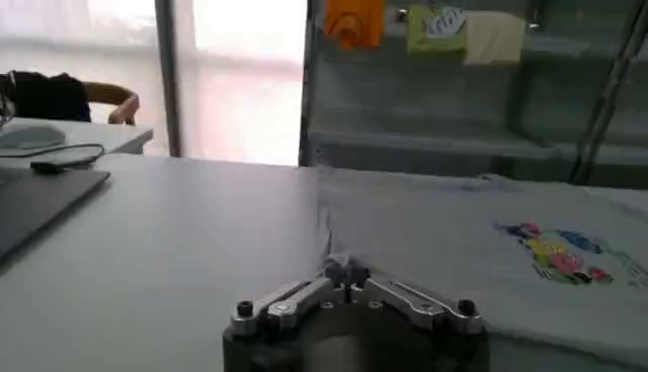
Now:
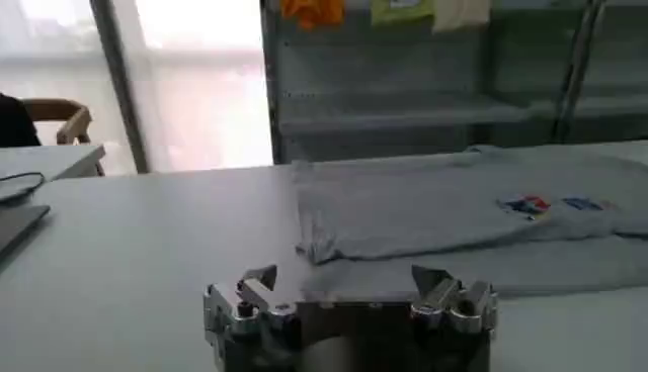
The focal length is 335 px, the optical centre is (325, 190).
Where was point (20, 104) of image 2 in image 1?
[80, 86]
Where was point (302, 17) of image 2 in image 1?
[342, 38]
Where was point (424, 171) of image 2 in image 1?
[435, 190]
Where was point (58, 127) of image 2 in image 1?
[110, 109]
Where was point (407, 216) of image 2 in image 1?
[412, 225]
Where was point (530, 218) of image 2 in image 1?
[521, 242]
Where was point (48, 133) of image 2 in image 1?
[99, 113]
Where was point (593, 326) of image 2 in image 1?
[553, 330]
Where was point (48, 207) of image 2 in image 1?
[108, 174]
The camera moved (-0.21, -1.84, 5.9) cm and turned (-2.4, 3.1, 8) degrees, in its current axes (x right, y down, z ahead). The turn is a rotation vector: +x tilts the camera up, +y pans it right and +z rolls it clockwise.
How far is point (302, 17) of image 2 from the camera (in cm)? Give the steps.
Same point in image 1: (342, 38)
Lens distortion: small
Without the rotation = (342, 38) rotated by (2.4, -3.1, -8) degrees = (301, 21)
Disparity in y = 21 - 17 = 4 px, too small to triangulate
Estimated depth: about 95.6 cm
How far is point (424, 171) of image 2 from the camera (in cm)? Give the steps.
Same point in image 1: (435, 190)
Lens distortion: small
Without the rotation = (435, 190) rotated by (2.4, -3.1, -8) degrees = (413, 162)
Disparity in x = 413 - 424 = -11 px
Pixels from centre = 413 - 325 = 88 px
Depth = (focal length * move right - pixels from centre * move ahead) / disparity = (335 * (-0.21) - 88 * 5.9) / (-11) = (-70.35 - 519.2) / (-11) = -589.55 / (-11) = 53.6 cm
